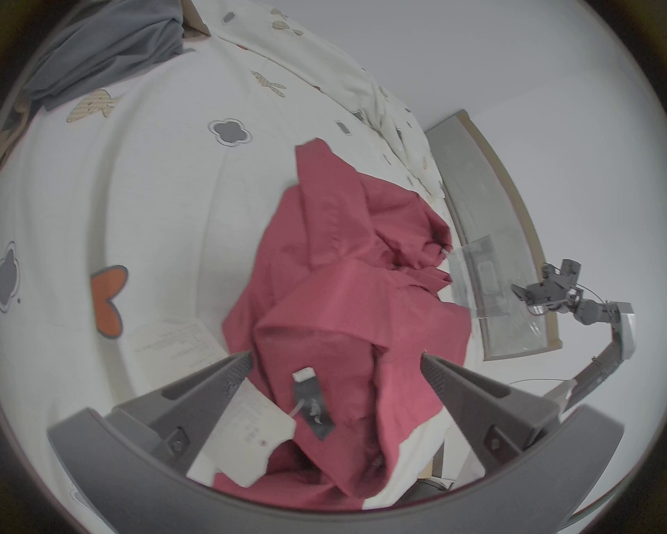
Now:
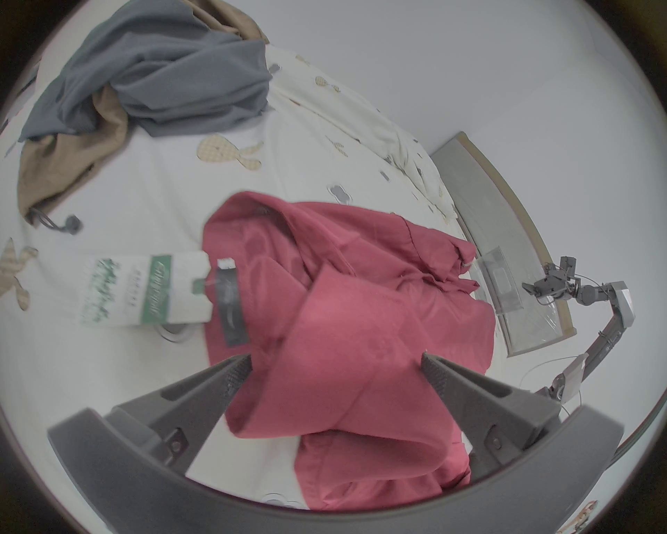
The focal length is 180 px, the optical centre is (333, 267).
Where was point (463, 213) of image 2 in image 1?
[453, 196]
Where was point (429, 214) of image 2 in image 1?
[405, 185]
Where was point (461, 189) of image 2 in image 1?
[455, 170]
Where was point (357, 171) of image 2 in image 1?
[290, 112]
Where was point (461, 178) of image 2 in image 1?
[456, 159]
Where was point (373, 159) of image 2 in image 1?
[333, 109]
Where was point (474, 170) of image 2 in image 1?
[471, 151]
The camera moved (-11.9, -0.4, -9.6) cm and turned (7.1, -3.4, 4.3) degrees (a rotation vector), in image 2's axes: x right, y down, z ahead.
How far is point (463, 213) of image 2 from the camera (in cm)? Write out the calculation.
In image 1: (453, 196)
Lens distortion: too large to triangulate
Estimated depth ≈ 101.0 cm
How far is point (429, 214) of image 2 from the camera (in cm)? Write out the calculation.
In image 1: (405, 185)
Lens distortion: too large to triangulate
Estimated depth ≈ 55.6 cm
